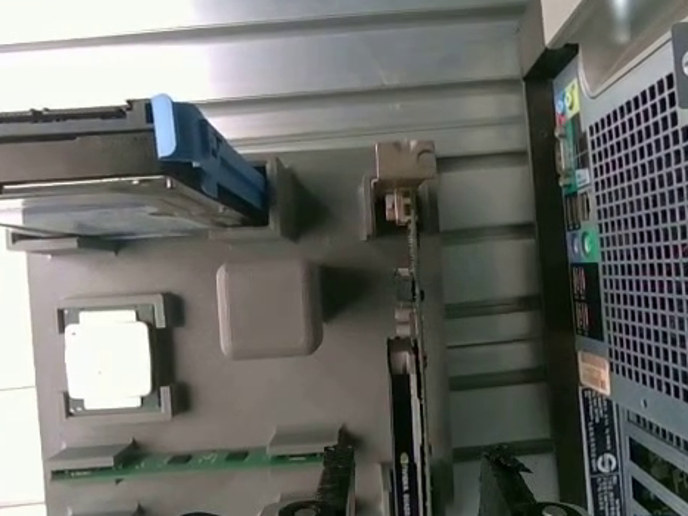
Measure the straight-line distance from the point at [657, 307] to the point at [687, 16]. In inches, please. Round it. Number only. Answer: 4
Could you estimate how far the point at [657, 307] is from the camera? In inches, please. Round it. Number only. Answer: 8
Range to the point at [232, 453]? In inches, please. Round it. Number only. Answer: 12
